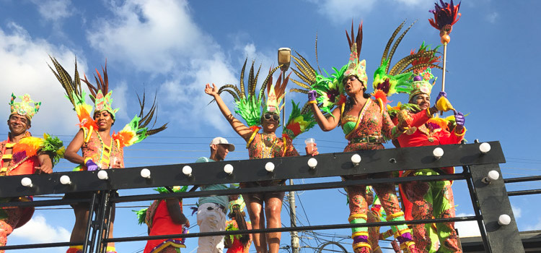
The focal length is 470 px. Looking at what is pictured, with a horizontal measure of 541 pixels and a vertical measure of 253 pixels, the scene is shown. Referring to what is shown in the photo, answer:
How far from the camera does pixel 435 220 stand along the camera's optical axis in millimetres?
2771

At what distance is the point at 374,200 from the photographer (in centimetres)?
562

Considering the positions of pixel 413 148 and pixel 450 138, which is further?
pixel 450 138

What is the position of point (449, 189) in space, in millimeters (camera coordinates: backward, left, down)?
(-4078, -1544, 546)

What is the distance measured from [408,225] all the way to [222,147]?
72.3 inches

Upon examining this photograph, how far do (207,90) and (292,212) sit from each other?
534 centimetres

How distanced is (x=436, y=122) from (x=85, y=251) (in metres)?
3.17

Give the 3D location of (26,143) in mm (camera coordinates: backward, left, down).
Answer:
(-4227, 2189, 152)

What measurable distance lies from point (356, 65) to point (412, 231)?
1520 millimetres

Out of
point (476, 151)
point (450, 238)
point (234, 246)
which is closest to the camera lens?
point (476, 151)

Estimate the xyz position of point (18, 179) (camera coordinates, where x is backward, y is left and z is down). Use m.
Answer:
(-3.07, 1.64, 0.35)

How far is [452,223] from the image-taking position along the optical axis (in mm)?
3900

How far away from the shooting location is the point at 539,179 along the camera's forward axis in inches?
109

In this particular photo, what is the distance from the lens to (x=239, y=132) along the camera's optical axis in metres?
4.60

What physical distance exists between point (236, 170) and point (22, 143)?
7.84ft

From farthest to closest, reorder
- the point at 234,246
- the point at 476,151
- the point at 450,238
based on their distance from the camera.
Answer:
1. the point at 234,246
2. the point at 450,238
3. the point at 476,151

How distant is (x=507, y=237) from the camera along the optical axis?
262 cm

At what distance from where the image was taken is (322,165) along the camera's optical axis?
2.95 meters

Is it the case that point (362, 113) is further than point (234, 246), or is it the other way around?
point (234, 246)

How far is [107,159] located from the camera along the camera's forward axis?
4430 mm

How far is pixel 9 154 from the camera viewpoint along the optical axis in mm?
4258

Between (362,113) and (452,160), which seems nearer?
(452,160)

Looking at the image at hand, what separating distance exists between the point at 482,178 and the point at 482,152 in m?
0.15
